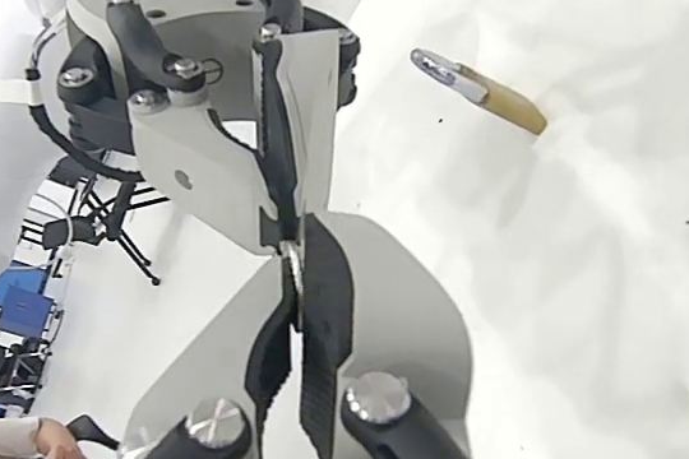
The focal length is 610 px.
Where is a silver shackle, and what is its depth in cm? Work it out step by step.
Position in the image: (482, 93)
Endpoints: (411, 52), (545, 125)
Span in pixels = √((545 − 411)² + (125 − 52)²) = 153 px
Physical span ≈ 6.9 cm
Distance = focal length × physical span / span in pixels = 610 × 6.9 / 153 = 27.5 cm
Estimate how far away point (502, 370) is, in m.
0.255
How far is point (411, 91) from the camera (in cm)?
40.2
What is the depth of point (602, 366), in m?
0.212
